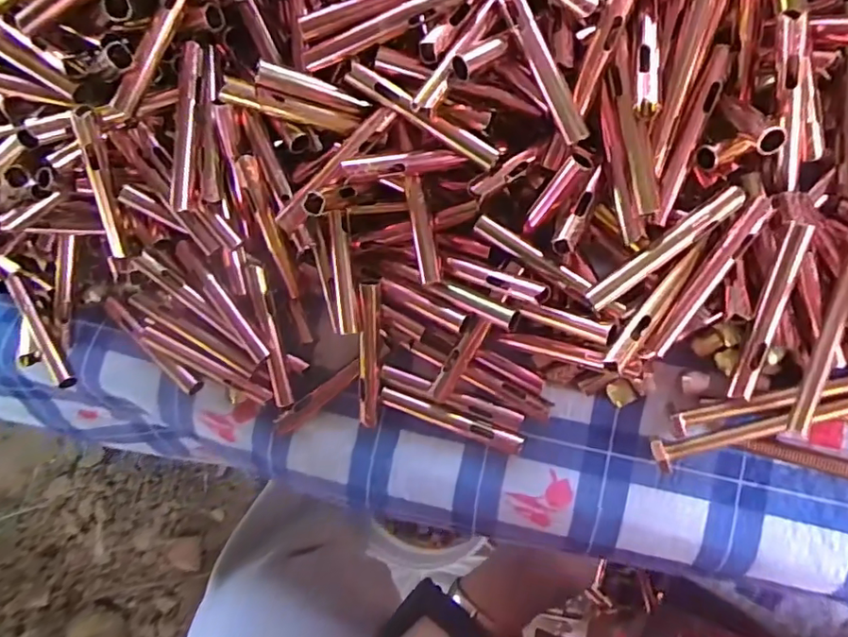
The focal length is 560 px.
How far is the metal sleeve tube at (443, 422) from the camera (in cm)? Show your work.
Opposite edges: (381, 395), (520, 447)
Physical span: about 8.4 cm
Apparent span = sqrt((520 - 381)^2 + (447 - 395)^2) = 148 px
Depth = focal length * physical span / apparent span = 560 * 8.4 / 148 = 31.8 cm
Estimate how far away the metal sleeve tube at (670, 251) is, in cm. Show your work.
Opposite edges: (590, 304), (742, 190)
Physical span: about 8.8 cm
Apparent span = sqrt((742 - 590)^2 + (304 - 190)^2) = 190 px
Depth = focal length * physical span / apparent span = 560 * 8.8 / 190 = 25.9 cm
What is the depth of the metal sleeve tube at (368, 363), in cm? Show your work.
Opposite edges: (370, 282), (369, 427)
Physical span: about 8.1 cm
Apparent span = sqrt((370 - 369)^2 + (427 - 282)^2) = 145 px
Depth = focal length * physical span / apparent span = 560 * 8.1 / 145 = 31.3 cm
